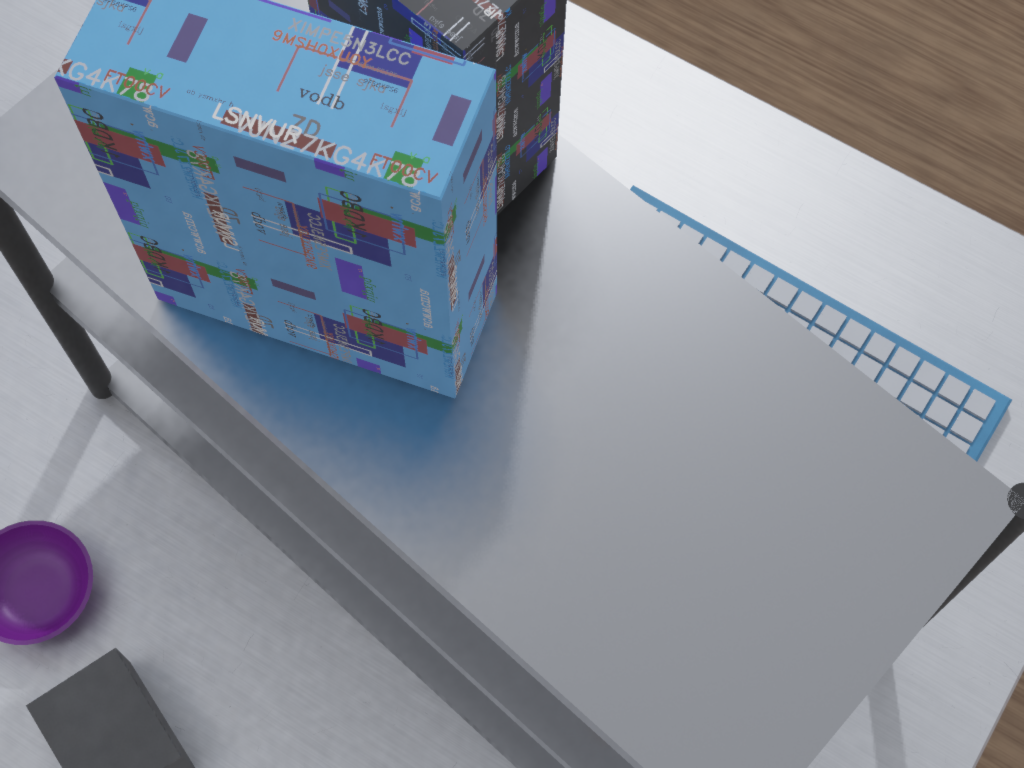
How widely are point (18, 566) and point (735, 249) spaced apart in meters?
0.529

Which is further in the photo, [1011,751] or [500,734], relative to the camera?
[1011,751]

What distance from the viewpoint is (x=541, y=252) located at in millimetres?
783

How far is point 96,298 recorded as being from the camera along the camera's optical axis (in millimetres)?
937

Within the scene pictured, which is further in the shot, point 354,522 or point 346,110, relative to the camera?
point 354,522

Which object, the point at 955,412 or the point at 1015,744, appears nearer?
the point at 955,412

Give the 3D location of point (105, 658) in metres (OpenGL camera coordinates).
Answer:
(-0.249, -0.168, -0.979)

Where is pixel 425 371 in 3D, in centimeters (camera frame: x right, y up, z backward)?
(-4.0, 0.6, -73.4)

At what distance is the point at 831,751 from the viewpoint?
1.006 meters

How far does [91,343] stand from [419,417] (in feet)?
1.182

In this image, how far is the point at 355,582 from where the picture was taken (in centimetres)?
102.8

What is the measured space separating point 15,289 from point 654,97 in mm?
480

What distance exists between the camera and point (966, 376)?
42.80 inches

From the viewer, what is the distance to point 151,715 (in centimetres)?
96.7

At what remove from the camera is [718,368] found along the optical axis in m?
0.761

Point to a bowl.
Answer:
(41, 581)

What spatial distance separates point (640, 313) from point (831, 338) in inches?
14.11

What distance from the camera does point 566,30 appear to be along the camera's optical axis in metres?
1.205
